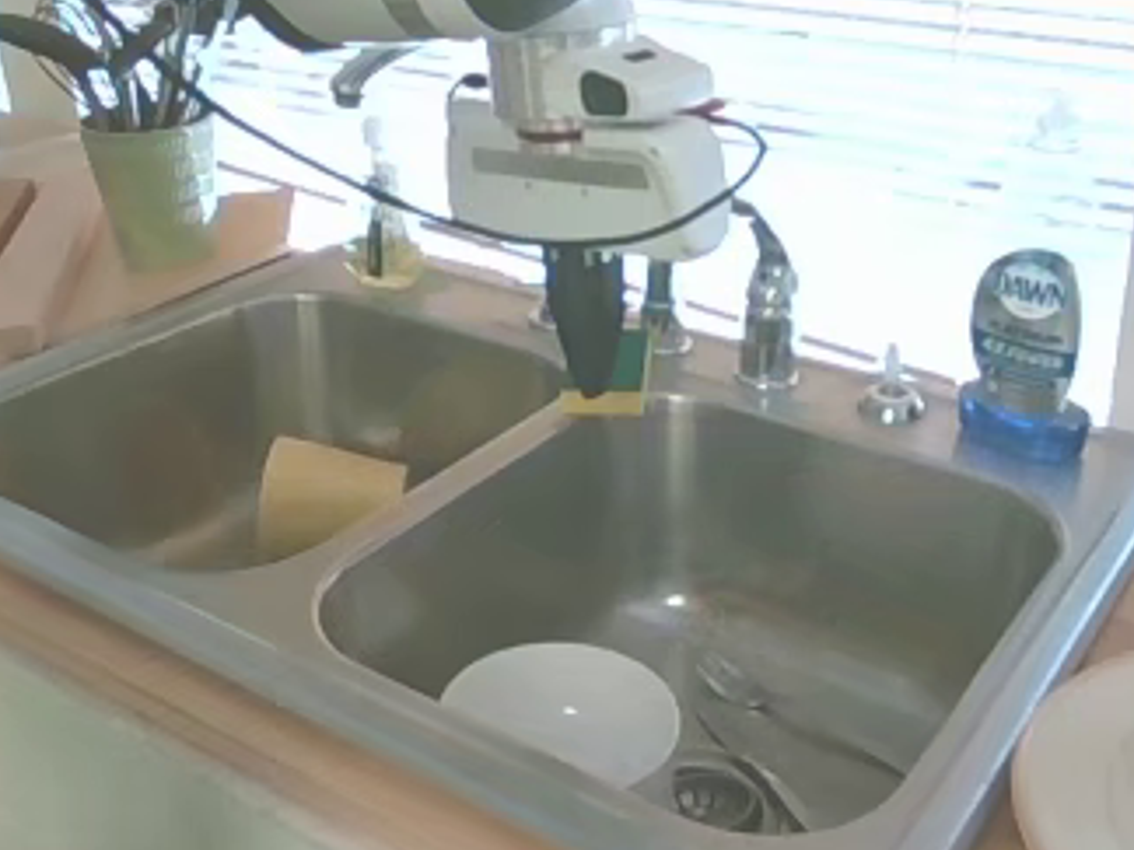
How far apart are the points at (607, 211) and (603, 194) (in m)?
0.010
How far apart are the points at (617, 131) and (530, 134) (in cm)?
6.7
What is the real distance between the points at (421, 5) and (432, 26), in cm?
1.4
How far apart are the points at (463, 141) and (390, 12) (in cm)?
17.0
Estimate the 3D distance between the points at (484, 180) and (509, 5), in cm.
19.2
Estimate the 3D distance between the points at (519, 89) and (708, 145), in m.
0.108
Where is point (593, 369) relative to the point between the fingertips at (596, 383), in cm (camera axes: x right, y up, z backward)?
-0.2, 0.9, 1.8
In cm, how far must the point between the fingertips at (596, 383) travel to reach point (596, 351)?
3.1
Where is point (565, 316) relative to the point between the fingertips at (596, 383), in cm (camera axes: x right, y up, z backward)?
-1.9, 4.1, 1.5
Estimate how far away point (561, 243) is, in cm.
81.8
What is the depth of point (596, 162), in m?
0.770
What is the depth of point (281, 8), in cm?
70.3
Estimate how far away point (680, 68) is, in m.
0.745
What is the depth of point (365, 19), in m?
0.686
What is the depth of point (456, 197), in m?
0.861
